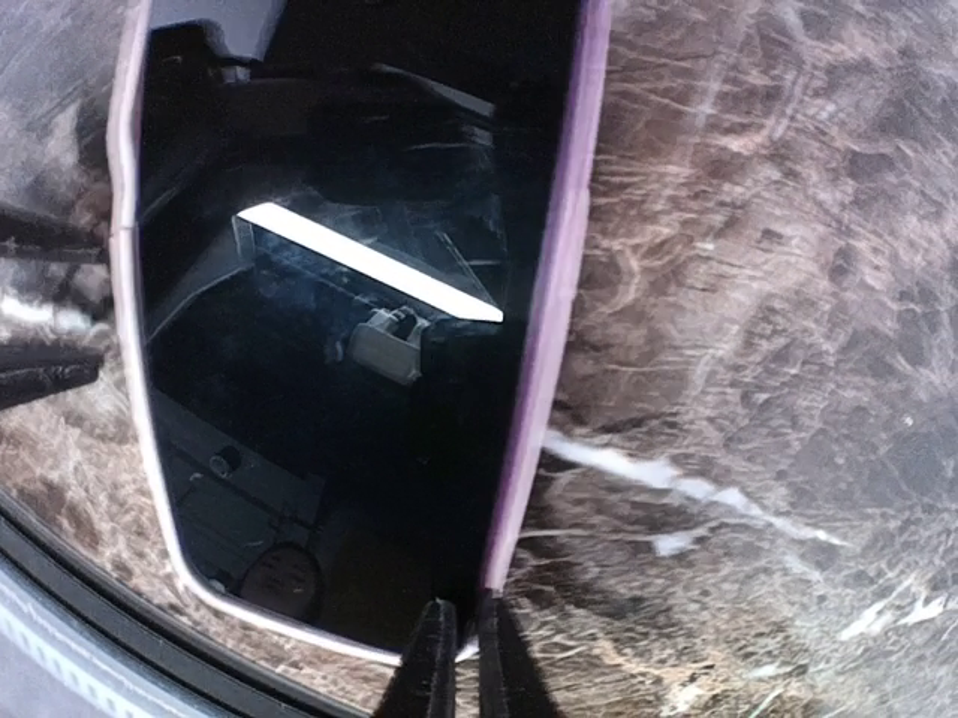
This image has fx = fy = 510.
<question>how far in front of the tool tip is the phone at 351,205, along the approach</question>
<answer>0.016 metres.</answer>
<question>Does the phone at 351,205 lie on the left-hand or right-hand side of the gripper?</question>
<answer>Easy: left.</answer>
